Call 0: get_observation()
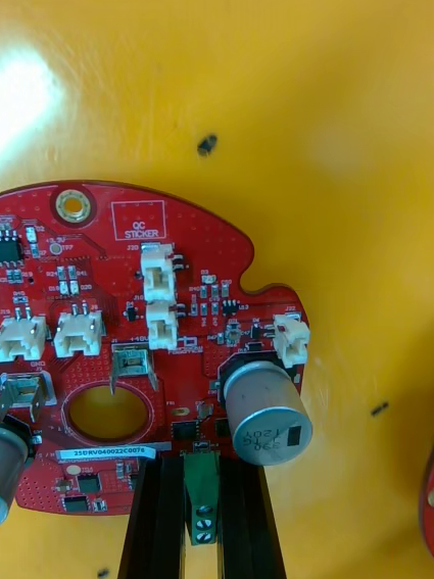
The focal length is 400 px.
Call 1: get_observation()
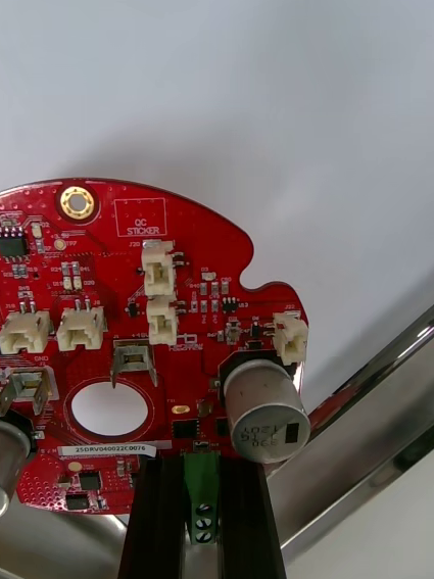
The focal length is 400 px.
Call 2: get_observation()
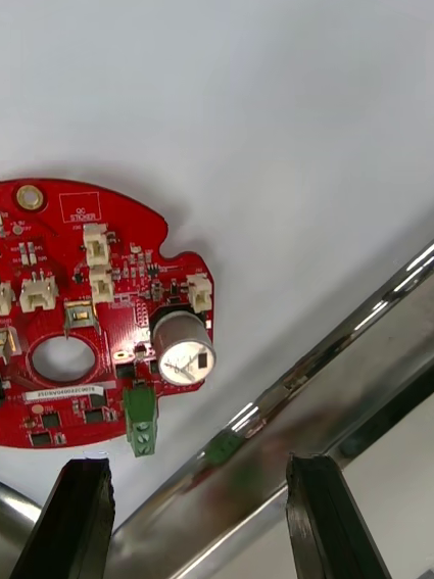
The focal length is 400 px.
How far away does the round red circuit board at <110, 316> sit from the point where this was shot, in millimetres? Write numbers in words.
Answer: one hundred fourteen millimetres
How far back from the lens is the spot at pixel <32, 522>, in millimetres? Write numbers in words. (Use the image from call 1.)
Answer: one hundred forty-eight millimetres
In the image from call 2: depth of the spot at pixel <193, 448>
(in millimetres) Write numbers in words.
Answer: one hundred forty-eight millimetres
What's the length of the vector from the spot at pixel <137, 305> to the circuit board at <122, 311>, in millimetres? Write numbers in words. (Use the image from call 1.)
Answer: four millimetres
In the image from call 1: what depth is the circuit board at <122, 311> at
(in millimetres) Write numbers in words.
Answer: eighty-eight millimetres
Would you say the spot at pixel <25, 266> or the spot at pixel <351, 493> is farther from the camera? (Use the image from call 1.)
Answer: the spot at pixel <351, 493>
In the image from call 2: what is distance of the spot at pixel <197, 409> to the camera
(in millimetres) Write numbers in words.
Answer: one hundred forty-three millimetres
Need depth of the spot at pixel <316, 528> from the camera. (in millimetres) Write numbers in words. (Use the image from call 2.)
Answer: eighty-one millimetres
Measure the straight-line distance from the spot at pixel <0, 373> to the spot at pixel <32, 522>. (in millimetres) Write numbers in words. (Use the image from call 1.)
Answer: ninety millimetres
